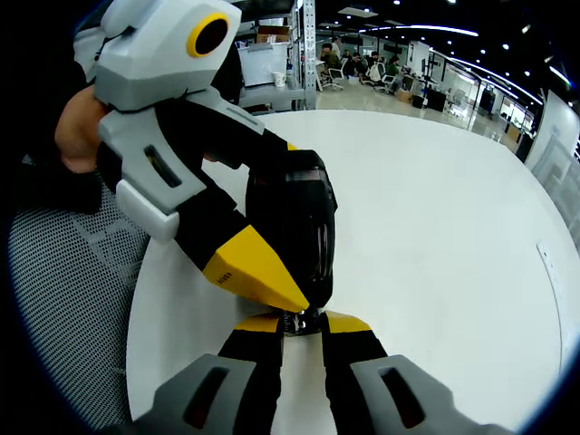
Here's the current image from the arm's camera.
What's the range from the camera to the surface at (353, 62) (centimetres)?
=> The distance from the camera to the surface at (353, 62) is 341.2 centimetres.
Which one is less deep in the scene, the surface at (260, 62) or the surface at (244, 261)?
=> The nearer to the camera, of the surface at (260, 62) and the surface at (244, 261), is the surface at (244, 261).
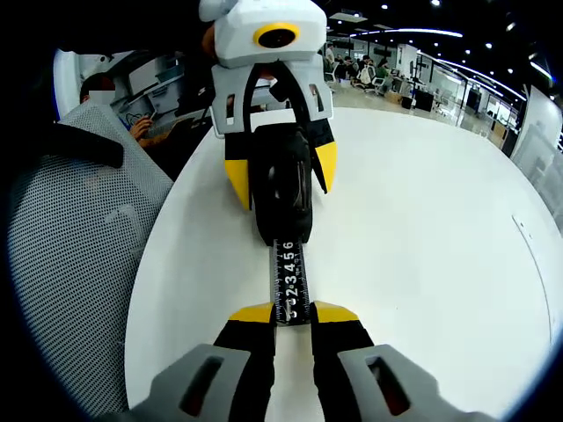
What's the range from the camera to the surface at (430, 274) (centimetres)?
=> The distance from the camera to the surface at (430, 274) is 12.7 centimetres.
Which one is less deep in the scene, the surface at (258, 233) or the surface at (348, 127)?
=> The nearer to the camera, of the surface at (258, 233) and the surface at (348, 127), is the surface at (258, 233).
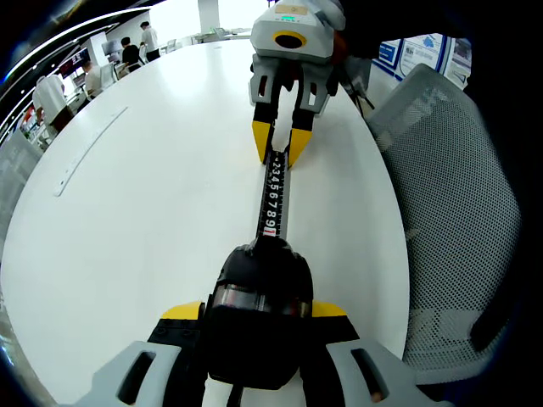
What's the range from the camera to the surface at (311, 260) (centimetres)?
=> The distance from the camera to the surface at (311, 260) is 14.9 centimetres.
